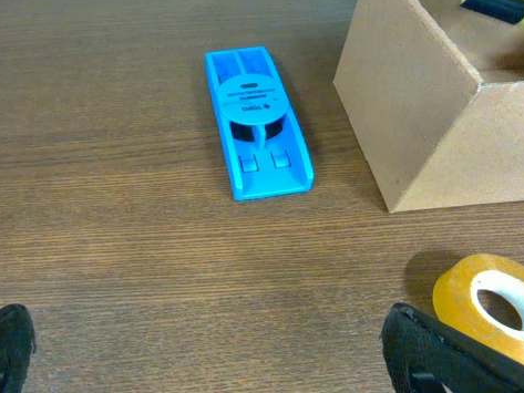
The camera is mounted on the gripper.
With depth held fixed, what translation aligns the gripper with the box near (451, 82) (mm)?
right 112, then up 46

How far must the end effector move forward until its tips are level with the box (mm)? Number only.
101

